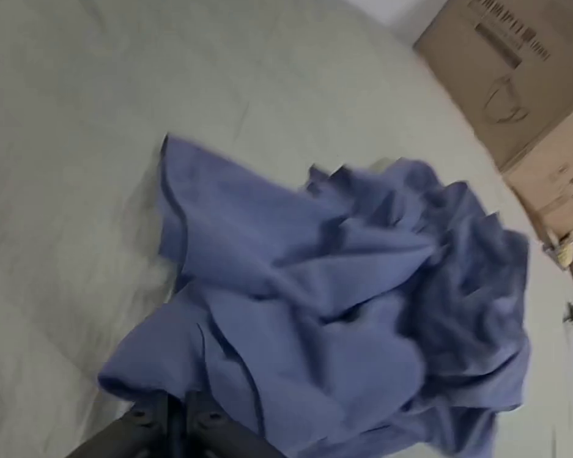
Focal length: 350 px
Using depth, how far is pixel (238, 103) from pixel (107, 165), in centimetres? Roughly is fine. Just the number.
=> 13
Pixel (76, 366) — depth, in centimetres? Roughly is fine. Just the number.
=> 11
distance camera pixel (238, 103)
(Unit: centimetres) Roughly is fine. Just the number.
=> 27
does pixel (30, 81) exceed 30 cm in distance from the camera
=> No.
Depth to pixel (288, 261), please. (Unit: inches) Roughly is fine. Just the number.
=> 8
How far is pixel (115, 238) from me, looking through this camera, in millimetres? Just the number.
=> 156
